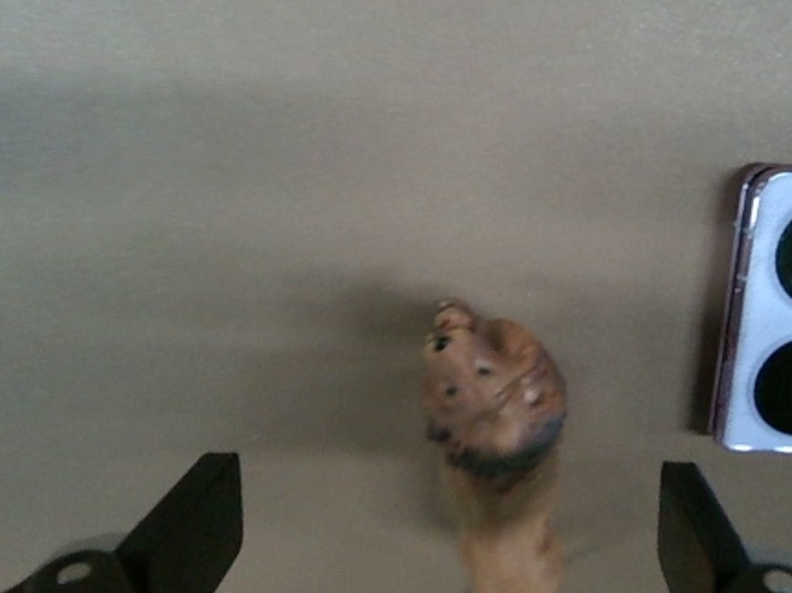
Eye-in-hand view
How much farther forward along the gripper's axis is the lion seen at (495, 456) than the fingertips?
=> 20 millimeters
